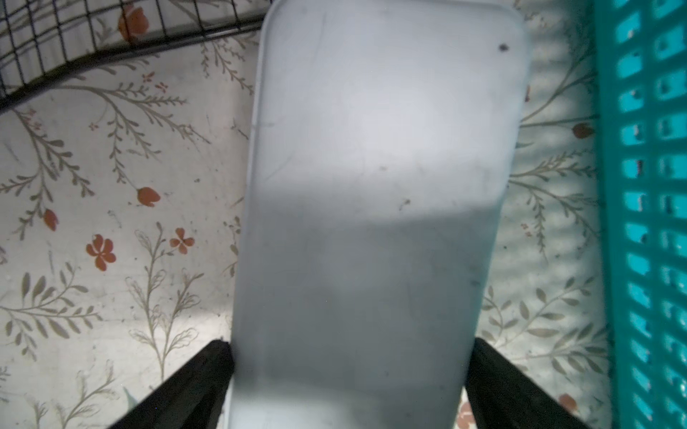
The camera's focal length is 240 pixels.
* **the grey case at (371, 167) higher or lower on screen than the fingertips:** higher
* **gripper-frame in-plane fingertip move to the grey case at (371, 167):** 0.4 in to the right; 2.6 in up
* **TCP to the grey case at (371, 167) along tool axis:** 0.5 in
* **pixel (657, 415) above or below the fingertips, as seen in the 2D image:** below
